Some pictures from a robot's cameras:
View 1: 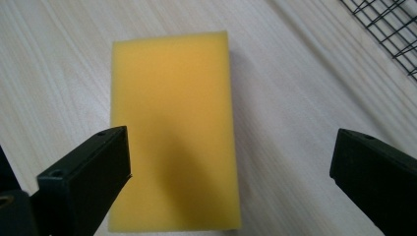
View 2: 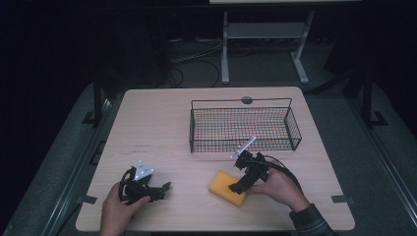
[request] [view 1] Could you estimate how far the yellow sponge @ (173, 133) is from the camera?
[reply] About 4.6 inches
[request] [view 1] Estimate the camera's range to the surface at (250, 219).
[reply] About 5.4 inches
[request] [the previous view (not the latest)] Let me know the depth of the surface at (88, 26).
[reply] About 6.5 inches
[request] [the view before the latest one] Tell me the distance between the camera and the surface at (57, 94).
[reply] About 6.3 inches
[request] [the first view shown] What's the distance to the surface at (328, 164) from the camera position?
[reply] About 5.3 inches
